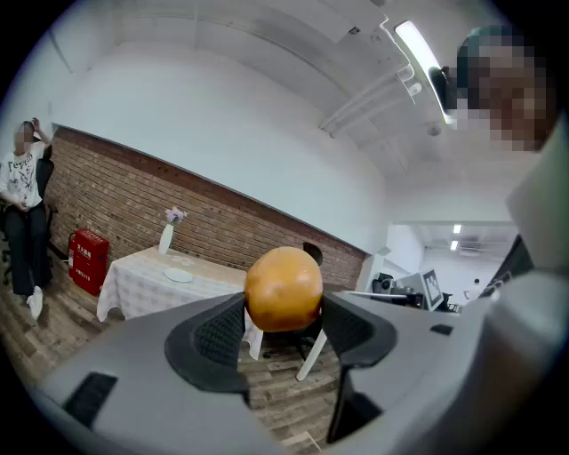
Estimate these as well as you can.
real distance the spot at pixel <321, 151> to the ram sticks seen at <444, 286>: Ram sticks not visible
the plate camera range: 0.56 meters
food pixel: <283, 289>
